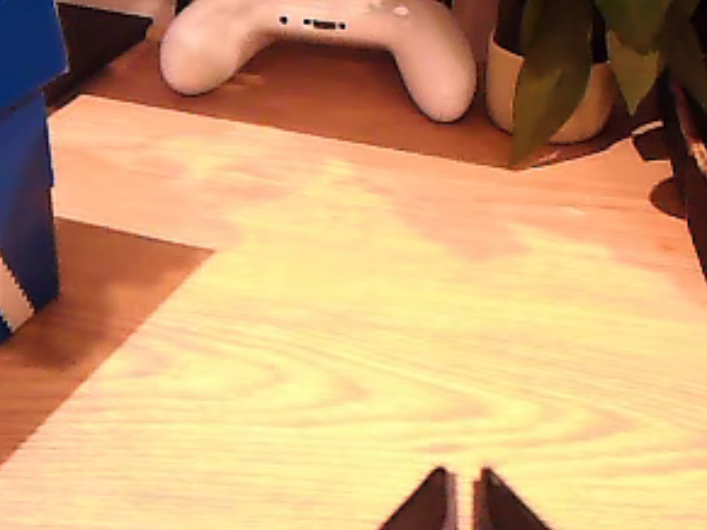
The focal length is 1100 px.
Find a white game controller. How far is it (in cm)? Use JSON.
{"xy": [227, 25], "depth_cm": 56.0}
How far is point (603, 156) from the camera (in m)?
0.550
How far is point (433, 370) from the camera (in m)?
0.382
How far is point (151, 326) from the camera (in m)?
0.389
